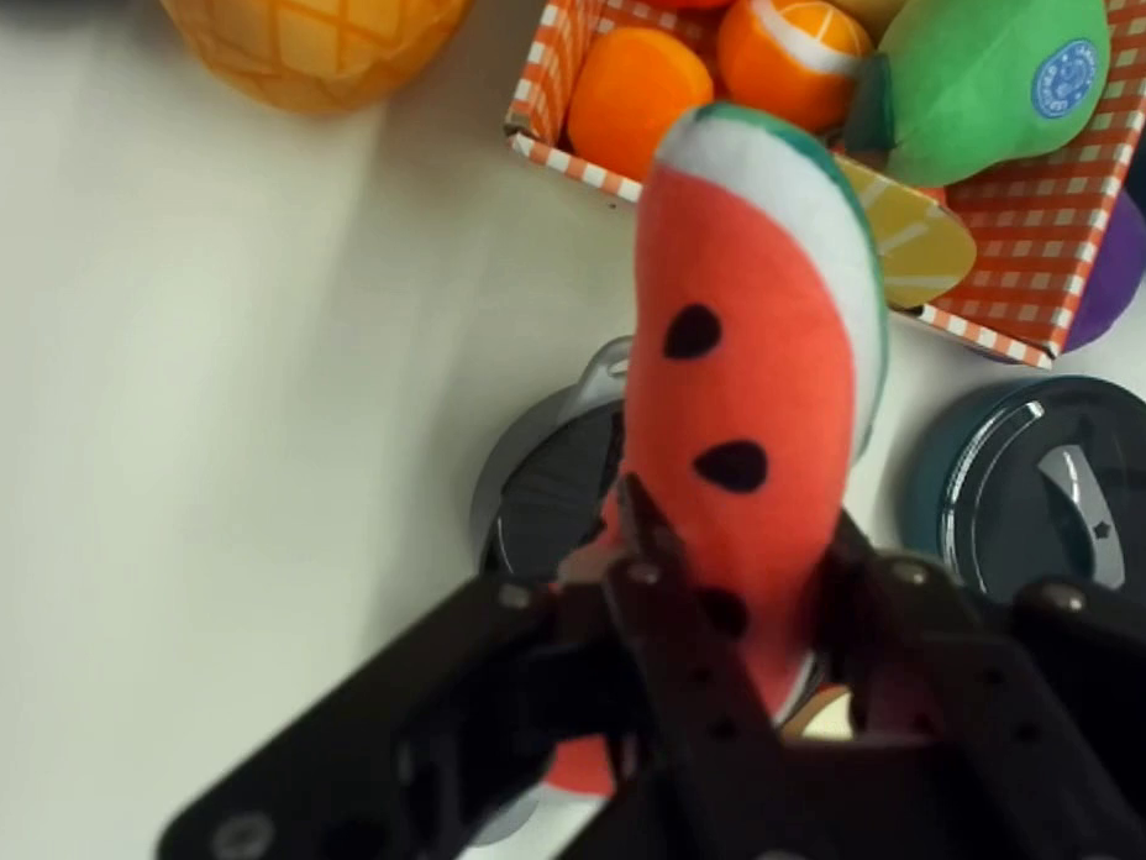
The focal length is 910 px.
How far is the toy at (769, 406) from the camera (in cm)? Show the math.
Real size ~ 3.8 cm
Opposite edges: (626, 397), (872, 414)
Size in pixels = sqrt((872 - 626)**2 + (414 - 397)**2) = 247 px
Distance from the camera = focal length * real size / size in pixels = 910 * 3.8 / 247 = 14.0 cm
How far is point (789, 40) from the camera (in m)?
0.305
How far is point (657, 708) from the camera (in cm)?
9.2
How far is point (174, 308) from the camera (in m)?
0.319
